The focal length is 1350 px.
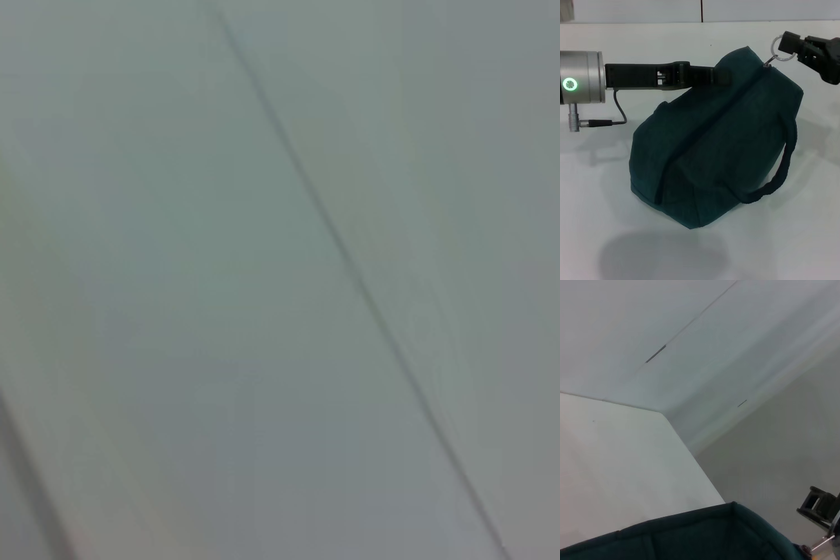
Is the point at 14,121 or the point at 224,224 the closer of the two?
the point at 224,224

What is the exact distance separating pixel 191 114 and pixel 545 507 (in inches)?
12.73

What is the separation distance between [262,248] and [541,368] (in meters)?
0.228

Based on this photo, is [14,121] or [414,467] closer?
[414,467]

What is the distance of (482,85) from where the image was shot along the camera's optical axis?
0.617 m

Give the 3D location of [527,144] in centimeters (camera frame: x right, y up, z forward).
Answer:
(11.0, 6.1, 60.6)

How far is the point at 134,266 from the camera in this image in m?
0.985

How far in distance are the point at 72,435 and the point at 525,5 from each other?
82.4cm

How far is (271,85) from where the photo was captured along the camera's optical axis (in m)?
0.756

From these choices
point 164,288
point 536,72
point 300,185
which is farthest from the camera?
point 164,288

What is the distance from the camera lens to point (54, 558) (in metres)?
1.468

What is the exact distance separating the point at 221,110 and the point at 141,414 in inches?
13.68

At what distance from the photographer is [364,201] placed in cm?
72.4

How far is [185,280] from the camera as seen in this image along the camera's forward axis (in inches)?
36.45

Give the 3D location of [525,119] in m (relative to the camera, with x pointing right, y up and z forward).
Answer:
(0.109, 0.071, 0.601)

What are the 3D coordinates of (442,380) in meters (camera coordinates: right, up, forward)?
(0.086, -0.053, 0.724)

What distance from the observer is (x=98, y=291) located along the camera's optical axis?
1057mm

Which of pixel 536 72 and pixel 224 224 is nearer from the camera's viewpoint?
pixel 536 72

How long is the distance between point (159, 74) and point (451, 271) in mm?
267

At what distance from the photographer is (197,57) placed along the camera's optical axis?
81.0cm

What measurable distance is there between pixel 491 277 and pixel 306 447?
9.97 inches

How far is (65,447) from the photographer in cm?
133.5

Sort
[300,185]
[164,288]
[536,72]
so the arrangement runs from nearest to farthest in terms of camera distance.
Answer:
[536,72]
[300,185]
[164,288]
